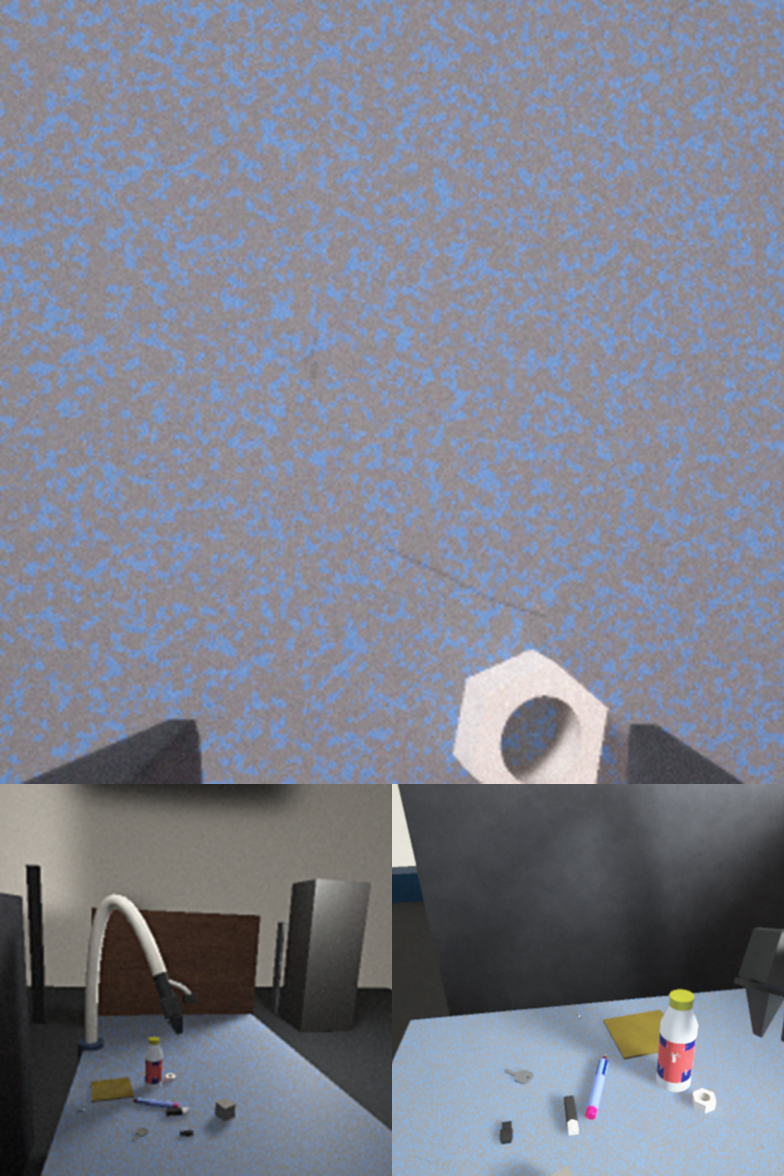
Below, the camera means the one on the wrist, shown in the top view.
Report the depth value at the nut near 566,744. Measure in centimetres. The range from the camera to the nut near 566,744 is 21.6 cm.
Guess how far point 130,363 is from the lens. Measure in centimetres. The range from the camera to point 130,363 is 20.7 cm.
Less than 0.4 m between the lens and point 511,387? Yes
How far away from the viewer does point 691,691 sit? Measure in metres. The camera is separated from point 691,691 by 0.230 m.
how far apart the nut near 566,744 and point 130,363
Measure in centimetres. Straight-line distance, the nut near 566,744 to point 130,363: 11.4 cm.
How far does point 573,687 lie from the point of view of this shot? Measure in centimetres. Point 573,687 appears at a camera distance of 21.0 cm.
